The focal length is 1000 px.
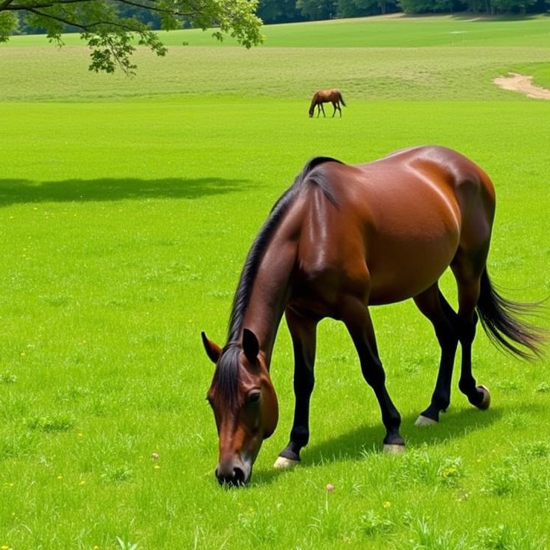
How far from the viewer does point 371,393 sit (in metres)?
9.59

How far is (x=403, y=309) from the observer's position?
14362 millimetres

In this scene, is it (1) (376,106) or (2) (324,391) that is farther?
(1) (376,106)

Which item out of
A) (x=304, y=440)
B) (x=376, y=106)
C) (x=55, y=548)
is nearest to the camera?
(x=55, y=548)

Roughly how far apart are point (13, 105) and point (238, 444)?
69418 mm

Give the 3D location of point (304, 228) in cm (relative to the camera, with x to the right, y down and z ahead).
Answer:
(23, -35, 758)

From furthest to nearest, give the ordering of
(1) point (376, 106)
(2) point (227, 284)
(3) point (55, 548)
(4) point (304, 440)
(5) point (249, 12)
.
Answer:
(1) point (376, 106), (5) point (249, 12), (2) point (227, 284), (4) point (304, 440), (3) point (55, 548)

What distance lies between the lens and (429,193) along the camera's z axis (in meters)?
8.77

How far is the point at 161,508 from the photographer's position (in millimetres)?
6480

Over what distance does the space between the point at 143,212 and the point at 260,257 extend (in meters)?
17.7

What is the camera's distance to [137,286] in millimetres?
15954

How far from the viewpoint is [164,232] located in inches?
850

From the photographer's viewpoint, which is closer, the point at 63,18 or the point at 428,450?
the point at 428,450

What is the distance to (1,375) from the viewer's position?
1058cm

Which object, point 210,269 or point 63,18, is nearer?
point 210,269

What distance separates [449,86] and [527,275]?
64028 millimetres

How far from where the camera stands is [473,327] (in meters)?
9.44

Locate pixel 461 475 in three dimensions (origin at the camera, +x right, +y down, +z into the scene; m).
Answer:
(1.32, 1.42, 7.03)

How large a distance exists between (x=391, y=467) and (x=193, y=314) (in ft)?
22.6

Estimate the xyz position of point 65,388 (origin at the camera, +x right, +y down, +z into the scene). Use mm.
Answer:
(-2067, 1126, 9941)

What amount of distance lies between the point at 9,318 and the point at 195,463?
6901 millimetres

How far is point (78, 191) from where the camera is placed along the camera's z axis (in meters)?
29.4

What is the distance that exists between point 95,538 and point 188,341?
6180 millimetres
